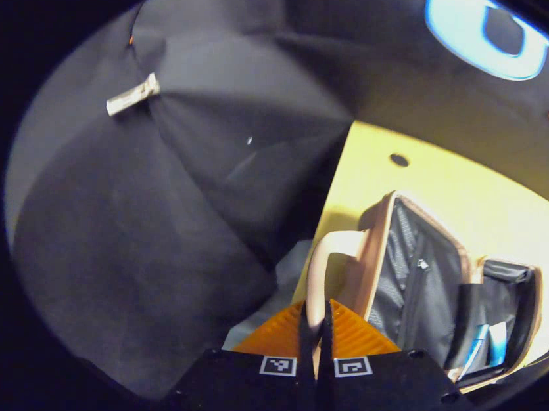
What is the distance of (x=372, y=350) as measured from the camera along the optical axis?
0.067 metres

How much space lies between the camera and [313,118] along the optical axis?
51.5 cm

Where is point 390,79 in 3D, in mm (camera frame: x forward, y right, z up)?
(356, 250, 344)

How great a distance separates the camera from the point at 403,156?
45.9 centimetres

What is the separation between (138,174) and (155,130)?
3.50 inches

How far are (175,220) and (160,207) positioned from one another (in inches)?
1.99

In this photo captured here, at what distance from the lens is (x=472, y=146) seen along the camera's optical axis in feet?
1.253

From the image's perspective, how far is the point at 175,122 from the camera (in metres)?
0.335

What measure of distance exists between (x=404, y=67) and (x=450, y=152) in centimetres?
34.1

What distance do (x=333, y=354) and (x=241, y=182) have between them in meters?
0.498

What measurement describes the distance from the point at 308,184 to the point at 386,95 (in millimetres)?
403

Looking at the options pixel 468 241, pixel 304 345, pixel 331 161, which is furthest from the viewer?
pixel 331 161

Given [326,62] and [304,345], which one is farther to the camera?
[326,62]

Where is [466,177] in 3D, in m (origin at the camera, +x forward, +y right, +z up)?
(0.398, 0.522, 0.095)

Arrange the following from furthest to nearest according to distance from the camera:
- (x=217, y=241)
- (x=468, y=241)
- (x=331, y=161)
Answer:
(x=331, y=161), (x=217, y=241), (x=468, y=241)

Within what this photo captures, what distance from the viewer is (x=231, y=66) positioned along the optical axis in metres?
0.333

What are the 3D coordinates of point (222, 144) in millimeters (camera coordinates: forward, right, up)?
(444, -120, 151)

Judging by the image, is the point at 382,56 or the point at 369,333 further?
the point at 382,56

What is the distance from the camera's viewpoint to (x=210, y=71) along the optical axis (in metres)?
0.316

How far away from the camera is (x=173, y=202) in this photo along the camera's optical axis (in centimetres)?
39.0

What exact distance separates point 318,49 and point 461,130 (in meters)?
0.448

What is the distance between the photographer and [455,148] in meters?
0.428
